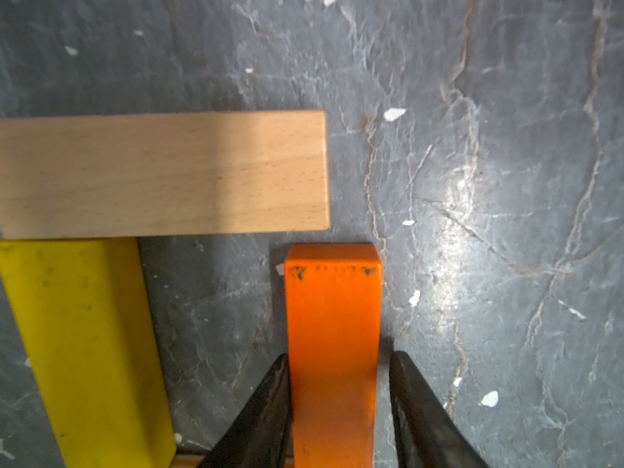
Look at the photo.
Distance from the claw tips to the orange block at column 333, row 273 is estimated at 43 millimetres.
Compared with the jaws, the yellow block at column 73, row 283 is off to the left.
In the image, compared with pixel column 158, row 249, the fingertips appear lower.
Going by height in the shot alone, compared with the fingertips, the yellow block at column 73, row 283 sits higher.
